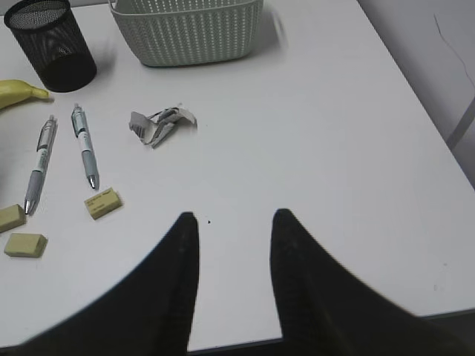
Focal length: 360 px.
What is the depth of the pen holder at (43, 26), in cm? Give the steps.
Actual size ≈ 7.5 cm
Edge pixels: (28, 58), (78, 26)
Apparent size = √((78 − 28)² + (58 − 26)²) = 59 px
Depth = focal length × actual size ÷ apparent size = 360 × 7.5 ÷ 59 = 45.8 cm
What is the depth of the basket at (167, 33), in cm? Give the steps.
Actual size ≈ 17.7 cm
Edge pixels: (122, 33), (256, 33)
Apparent size = 256 − 122 = 134 px
Depth = focal length × actual size ÷ apparent size = 360 × 17.7 ÷ 134 = 47.6 cm
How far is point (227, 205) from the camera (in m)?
0.384
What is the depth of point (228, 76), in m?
0.505
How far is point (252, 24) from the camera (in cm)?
48.3
